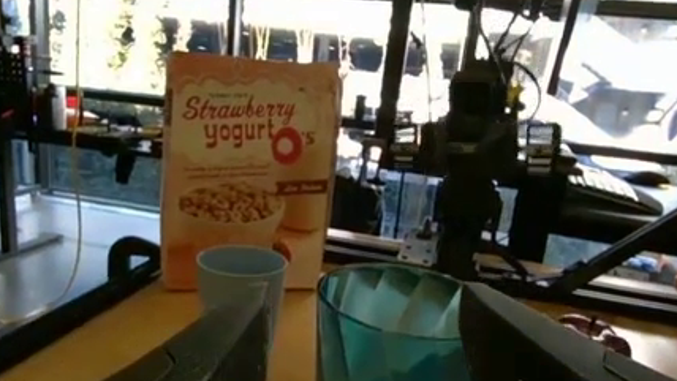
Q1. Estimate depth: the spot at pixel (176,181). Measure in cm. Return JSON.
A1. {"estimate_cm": 57.3}

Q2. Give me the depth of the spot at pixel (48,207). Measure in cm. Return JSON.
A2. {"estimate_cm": 345.9}

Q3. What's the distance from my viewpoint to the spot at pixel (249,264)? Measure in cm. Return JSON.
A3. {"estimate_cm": 45.7}

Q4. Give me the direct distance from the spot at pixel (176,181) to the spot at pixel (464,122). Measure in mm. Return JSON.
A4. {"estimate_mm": 327}

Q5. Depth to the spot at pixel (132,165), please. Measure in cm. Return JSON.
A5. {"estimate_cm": 271.4}

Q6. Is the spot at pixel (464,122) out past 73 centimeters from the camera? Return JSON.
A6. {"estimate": false}

